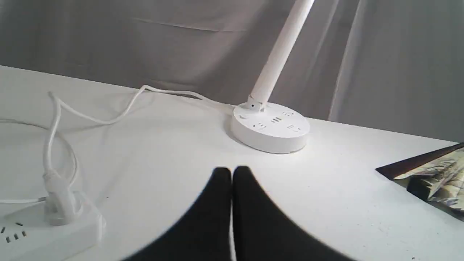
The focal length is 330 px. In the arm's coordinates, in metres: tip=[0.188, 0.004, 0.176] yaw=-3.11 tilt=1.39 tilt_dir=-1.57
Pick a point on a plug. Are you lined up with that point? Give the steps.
Plug: pixel (58, 206)
Where the gripper would land if it went straight down: below the image
Gap right in the image ≈ -0.137 m
Gap up in the image ≈ 0.137 m
Image right, in the arm's axes = (cos(yaw), sin(yaw)) = (cos(-3.11), sin(-3.11)) = (-1.000, -0.032)
Image up, in the arm's axes = (-sin(yaw), cos(yaw)) = (0.032, -1.000)
Move = gap right × image right + gap up × image up = -0.137 × (-1.000, -0.032) + 0.137 × (0.032, -1.000) = (0.141, -0.133) m
New position = tip + move = (0.188, 0.004) + (0.141, -0.133) = (0.329, -0.129) m
Length of the move = √(0.141² + (-0.133)²) = 0.194 m
Lined up (within 0.02 m)? 0.194 ≥ 0.02, so no
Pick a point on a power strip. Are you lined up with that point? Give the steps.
Power strip: pixel (44, 235)
Where the gripper would land if it went straight down: below the image
Gap right in the image ≈ -0.141 m
Gap up in the image ≈ 0.115 m
Image right, in the arm's axes = (cos(yaw), sin(yaw)) = (cos(-3.11), sin(-3.11)) = (-1.000, -0.032)
Image up, in the arm's axes = (-sin(yaw), cos(yaw)) = (0.032, -1.000)
Move = gap right × image right + gap up × image up = -0.141 × (-1.000, -0.032) + 0.115 × (0.032, -1.000) = (0.145, -0.110) m
New position = tip + move = (0.188, 0.004) + (0.145, -0.110) = (0.333, -0.106) m
Length of the move = √(0.145² + (-0.110)²) = 0.182 m
Lined up (within 0.02 m)? 0.182 ≥ 0.02, so no
